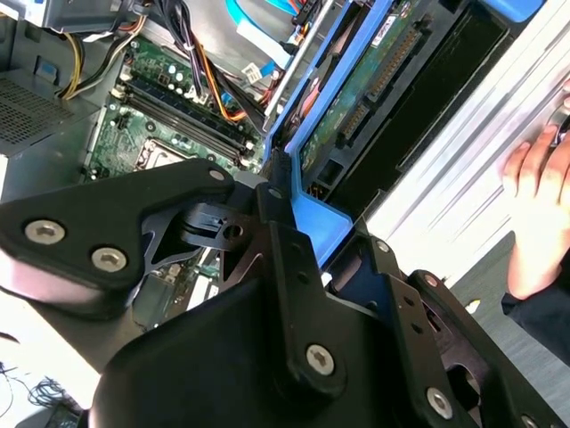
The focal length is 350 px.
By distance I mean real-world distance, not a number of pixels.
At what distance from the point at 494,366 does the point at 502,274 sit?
1754 mm

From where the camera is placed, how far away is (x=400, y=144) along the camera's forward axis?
0.441 ft

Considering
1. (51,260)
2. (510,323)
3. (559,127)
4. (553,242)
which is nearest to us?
(51,260)

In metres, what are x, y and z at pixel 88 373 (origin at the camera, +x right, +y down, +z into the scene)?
(-0.032, 0.027, 0.058)

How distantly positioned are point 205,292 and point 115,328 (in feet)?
1.451

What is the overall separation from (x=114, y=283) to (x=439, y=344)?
0.090 meters

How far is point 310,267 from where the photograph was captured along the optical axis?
0.282 feet

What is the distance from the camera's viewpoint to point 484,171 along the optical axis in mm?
430

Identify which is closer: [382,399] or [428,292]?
[382,399]

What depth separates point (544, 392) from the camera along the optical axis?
1.963 metres

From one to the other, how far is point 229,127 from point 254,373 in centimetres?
35.1

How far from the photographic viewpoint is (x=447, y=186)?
44.2cm

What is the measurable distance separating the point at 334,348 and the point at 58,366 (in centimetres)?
5.0

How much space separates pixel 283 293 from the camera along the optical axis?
2.88 inches

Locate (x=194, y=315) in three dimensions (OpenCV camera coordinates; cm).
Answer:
(-1.7, 2.0, 6.7)

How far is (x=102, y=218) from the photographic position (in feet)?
0.241

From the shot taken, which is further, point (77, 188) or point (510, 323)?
point (510, 323)

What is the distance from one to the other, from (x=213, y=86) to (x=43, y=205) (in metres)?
0.278

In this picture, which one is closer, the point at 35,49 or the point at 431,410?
the point at 431,410

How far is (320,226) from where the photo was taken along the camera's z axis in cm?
12.9

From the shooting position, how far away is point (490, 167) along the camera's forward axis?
42.7 cm

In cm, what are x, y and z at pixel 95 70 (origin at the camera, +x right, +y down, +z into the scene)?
(-20.1, -15.0, 37.2)

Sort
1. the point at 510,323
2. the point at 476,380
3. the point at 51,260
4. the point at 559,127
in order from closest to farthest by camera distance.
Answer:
the point at 51,260 < the point at 476,380 < the point at 559,127 < the point at 510,323
